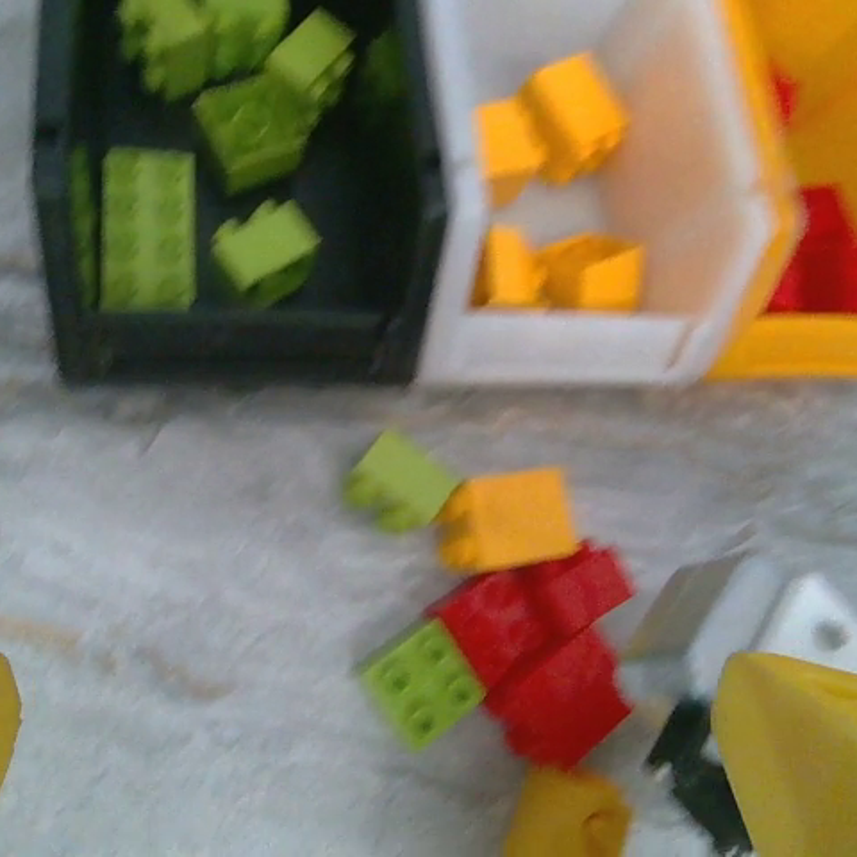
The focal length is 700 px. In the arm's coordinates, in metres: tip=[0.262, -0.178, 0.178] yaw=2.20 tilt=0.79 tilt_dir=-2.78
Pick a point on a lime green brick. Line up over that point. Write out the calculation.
Lime green brick: pixel (265, 254)
Going straight down, the gripper lands at: (245, 667)
Error right in the image ≈ -0.003 m
Error up in the image ≈ 0.138 m
Image right, in the arm's axes = (cos(yaw), sin(yaw)) = (cos(2.20), sin(2.20)) = (-0.589, 0.808)
Image up, in the arm's axes = (-sin(yaw), cos(yaw)) = (-0.808, -0.589)
Move = error right · image right + error up · image up = -0.003 · (-0.589, 0.808) + 0.138 · (-0.808, -0.589) = (-0.110, -0.084) m
New position = tip + move = (0.262, -0.178) + (-0.110, -0.084) = (0.152, -0.262) m
Distance to move = √((-0.110)² + (-0.084)²) = 0.138 m
Already lined up (within 0.02 m)? 0.138 ≥ 0.02, so no
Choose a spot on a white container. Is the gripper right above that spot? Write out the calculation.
White container: pixel (677, 191)
Going straight down, the gripper lands at: (245, 667)
Error right in the image ≈ 0.157 m
Error up in the image ≈ 0.180 m
Image right, in the arm's axes = (cos(yaw), sin(yaw)) = (cos(2.20), sin(2.20)) = (-0.589, 0.808)
Image up, in the arm's axes = (-sin(yaw), cos(yaw)) = (-0.808, -0.589)
Move = error right · image right + error up · image up = 0.157 · (-0.589, 0.808) + 0.180 · (-0.808, -0.589) = (-0.238, 0.021) m
New position = tip + move = (0.262, -0.178) + (-0.238, 0.021) = (0.024, -0.157) m
Distance to move = √((-0.238)² + 0.021²) = 0.239 m
Lined up (within 0.02 m)? 0.239 ≥ 0.02, so no
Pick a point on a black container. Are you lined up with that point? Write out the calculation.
Black container: pixel (368, 179)
Going straight down, the gripper lands at: (245, 667)
Error right in the image ≈ 0.036 m
Error up in the image ≈ 0.180 m
Image right, in the arm's axes = (cos(yaw), sin(yaw)) = (cos(2.20), sin(2.20)) = (-0.589, 0.808)
Image up, in the arm's axes = (-sin(yaw), cos(yaw)) = (-0.808, -0.589)
Move = error right · image right + error up · image up = 0.036 · (-0.589, 0.808) + 0.180 · (-0.808, -0.589) = (-0.167, -0.077) m
New position = tip + move = (0.262, -0.178) + (-0.167, -0.077) = (0.095, -0.255) m
Distance to move = √((-0.167)² + (-0.077)²) = 0.184 m
Lined up (within 0.02 m)? 0.184 ≥ 0.02, so no
